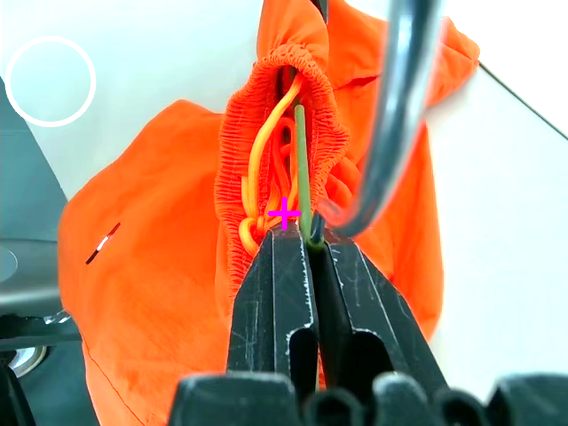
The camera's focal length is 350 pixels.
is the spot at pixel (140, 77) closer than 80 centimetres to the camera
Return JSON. {"estimate": true}
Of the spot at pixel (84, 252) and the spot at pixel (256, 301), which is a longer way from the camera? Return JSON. {"estimate": "spot at pixel (84, 252)"}
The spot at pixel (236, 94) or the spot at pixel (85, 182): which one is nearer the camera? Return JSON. {"estimate": "spot at pixel (236, 94)"}
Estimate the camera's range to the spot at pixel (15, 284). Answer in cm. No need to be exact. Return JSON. {"estimate_cm": 38}
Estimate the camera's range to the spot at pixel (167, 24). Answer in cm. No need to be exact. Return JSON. {"estimate_cm": 35}
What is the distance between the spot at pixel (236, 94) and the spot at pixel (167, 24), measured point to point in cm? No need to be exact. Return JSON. {"estimate_cm": 28}
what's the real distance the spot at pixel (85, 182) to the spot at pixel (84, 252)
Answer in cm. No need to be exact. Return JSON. {"estimate_cm": 7}
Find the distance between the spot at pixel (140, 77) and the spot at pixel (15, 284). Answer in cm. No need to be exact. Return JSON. {"estimate_cm": 26}
